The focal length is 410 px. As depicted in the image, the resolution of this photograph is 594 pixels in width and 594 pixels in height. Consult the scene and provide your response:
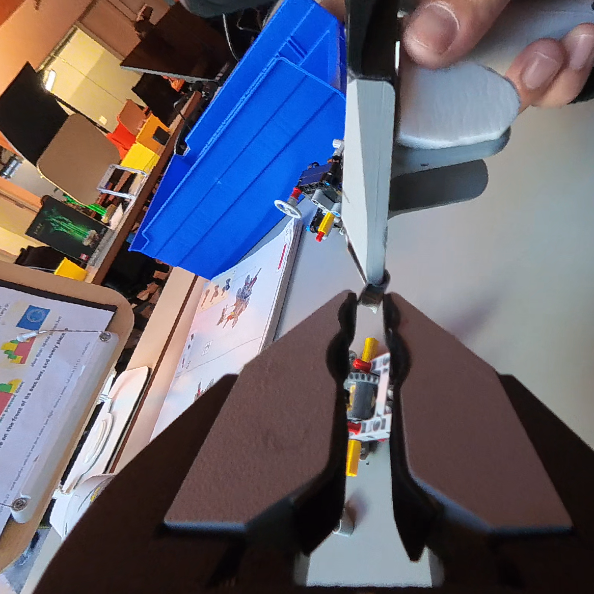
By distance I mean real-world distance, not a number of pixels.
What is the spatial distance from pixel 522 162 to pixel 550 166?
2.0 cm

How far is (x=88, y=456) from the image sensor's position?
595 mm

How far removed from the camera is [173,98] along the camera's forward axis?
4.682 metres

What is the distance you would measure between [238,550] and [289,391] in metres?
0.035

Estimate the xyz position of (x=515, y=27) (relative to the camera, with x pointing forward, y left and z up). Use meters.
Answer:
(0.158, -0.087, 0.104)

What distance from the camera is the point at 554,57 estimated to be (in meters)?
0.147

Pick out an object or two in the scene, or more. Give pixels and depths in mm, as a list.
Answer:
- blue bin [247,159]: 424 mm

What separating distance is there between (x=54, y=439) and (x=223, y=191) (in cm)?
31.3

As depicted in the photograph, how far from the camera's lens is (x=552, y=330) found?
153mm

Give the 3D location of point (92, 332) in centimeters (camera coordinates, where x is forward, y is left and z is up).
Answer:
(55.6, 24.0, -5.0)

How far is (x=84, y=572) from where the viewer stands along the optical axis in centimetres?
6.1

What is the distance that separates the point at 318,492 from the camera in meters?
0.067

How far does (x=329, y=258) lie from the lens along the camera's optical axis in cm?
34.3

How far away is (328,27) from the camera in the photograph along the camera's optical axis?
0.511 m
